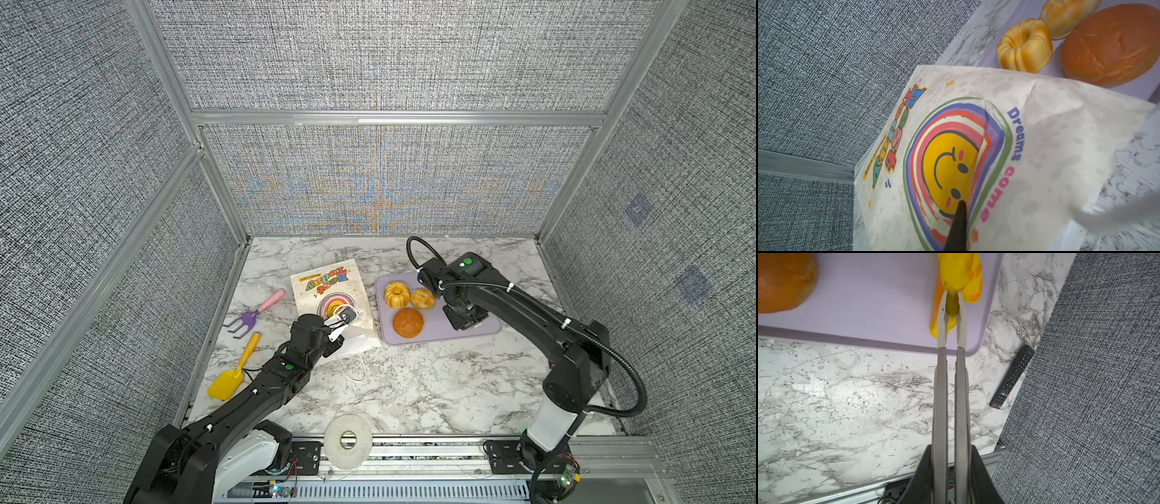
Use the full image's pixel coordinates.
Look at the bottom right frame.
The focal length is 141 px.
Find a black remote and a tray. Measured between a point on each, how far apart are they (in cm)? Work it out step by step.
Black remote: pixel (1012, 377), depth ≈ 36.8 cm
Tray: pixel (879, 307), depth ≈ 19.1 cm
Offset across the image ≈ 27.3 cm
Depth offset = 36.8 - 19.1 = 17.7 cm
Total distance = sqrt(offset across the image^2 + depth offset^2) = sqrt(27.3^2 + 17.7^2) = 32.5 cm
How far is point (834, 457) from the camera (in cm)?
23.0
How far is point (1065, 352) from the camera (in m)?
0.41
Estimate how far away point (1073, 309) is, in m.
0.41
